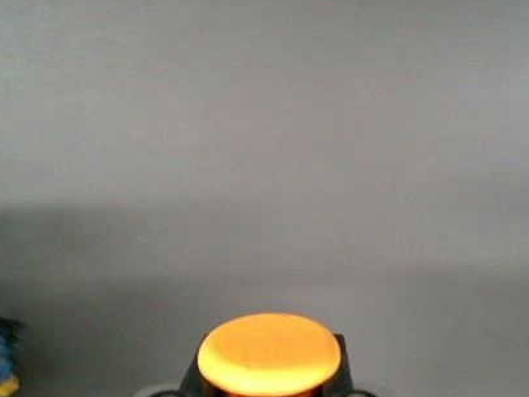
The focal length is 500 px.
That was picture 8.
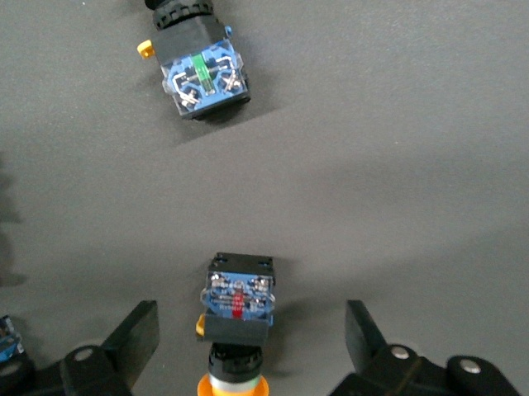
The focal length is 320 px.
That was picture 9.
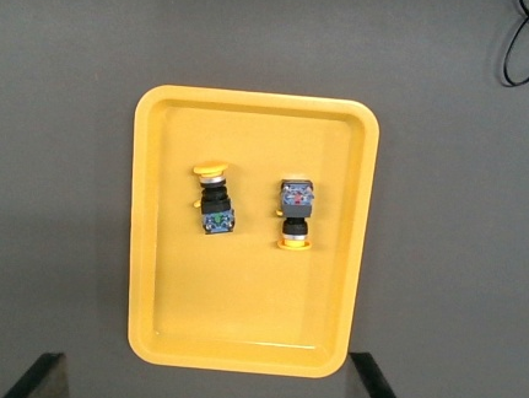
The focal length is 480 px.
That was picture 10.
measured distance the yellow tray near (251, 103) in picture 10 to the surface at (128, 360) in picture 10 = 14.2 in.
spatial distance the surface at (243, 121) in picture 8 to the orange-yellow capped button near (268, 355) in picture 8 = 6.8 in.
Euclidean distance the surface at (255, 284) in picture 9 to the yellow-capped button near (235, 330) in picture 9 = 1.0 in.
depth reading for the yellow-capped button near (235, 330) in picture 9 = 6.4 in.
